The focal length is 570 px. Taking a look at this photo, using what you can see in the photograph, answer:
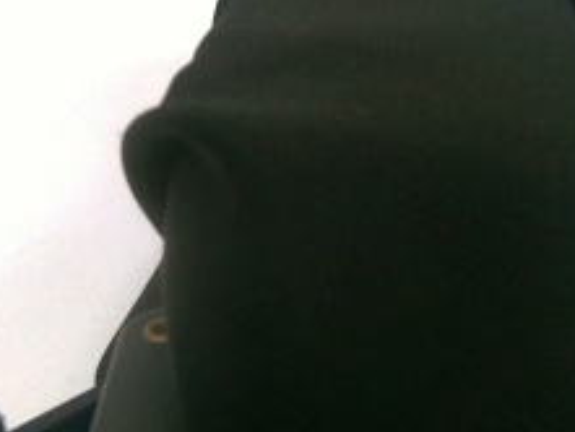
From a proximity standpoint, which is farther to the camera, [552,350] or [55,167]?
[55,167]

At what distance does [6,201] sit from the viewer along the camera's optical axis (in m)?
0.171

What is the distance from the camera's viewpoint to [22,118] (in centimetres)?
18.5

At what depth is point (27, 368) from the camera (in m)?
0.150

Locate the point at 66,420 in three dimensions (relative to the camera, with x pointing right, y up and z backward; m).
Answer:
(-0.029, -0.027, -0.077)

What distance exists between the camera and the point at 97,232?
16.9 centimetres

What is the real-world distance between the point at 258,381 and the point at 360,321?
13 millimetres

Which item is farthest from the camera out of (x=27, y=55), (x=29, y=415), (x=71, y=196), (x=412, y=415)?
(x=27, y=55)

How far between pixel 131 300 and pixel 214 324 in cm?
9.8

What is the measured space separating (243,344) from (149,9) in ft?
0.586

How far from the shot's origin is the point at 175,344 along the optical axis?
0.243ft

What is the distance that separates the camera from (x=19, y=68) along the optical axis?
193 millimetres

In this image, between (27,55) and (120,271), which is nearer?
(120,271)

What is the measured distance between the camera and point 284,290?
6.7 cm

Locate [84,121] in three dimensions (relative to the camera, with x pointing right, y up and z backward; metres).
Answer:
(-0.065, 0.031, -0.187)

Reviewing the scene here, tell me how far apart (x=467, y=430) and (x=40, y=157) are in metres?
0.159

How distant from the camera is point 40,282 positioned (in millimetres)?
161
